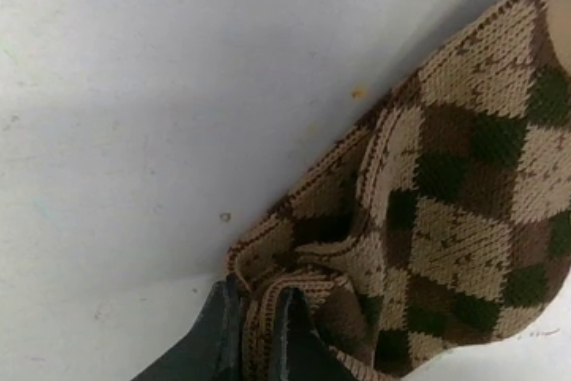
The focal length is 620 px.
How far do I shift left or right to line up with the tan sock at pixel column 432, row 233 in cm?
4.2 cm to the right

How far is it, along the gripper's heading, from the fingertips to the tan sock at pixel column 432, row 233 in cm?
approximately 1.8 cm

